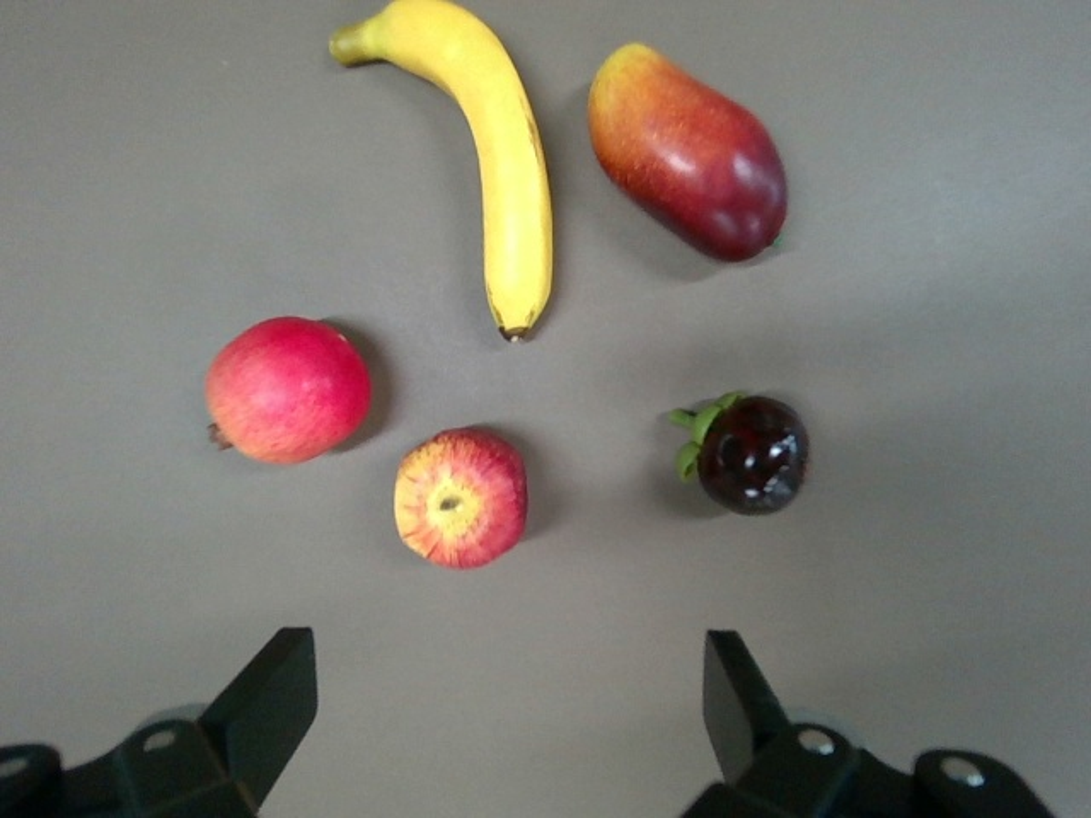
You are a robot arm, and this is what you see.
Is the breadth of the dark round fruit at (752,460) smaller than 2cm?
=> no
